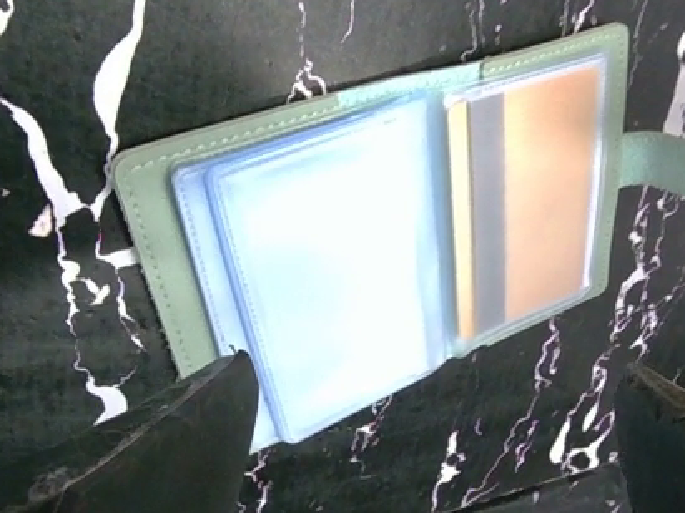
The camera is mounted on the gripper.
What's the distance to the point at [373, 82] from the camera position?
0.195 m
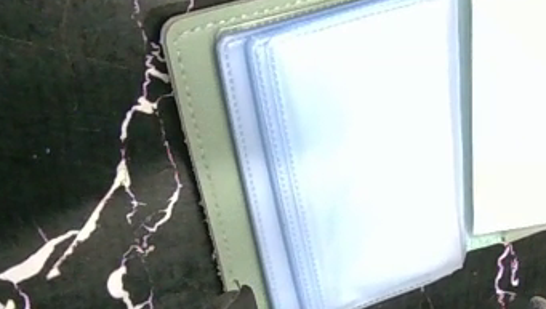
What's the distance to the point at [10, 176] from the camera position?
0.176 m
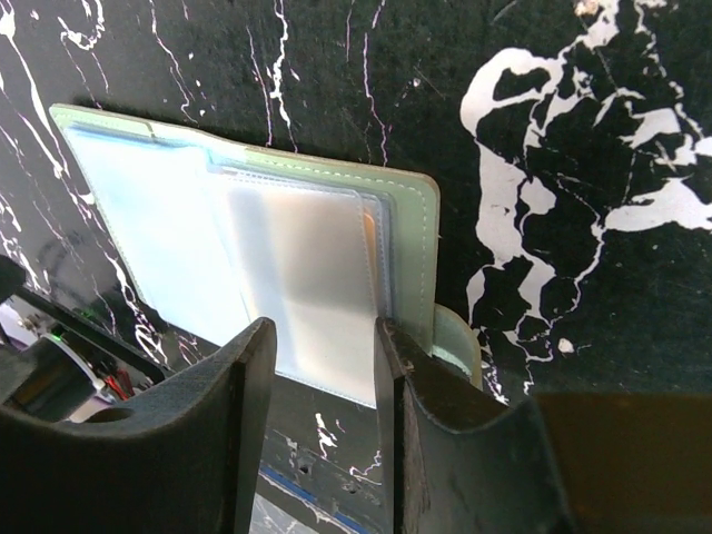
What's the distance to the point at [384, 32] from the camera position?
0.101 m
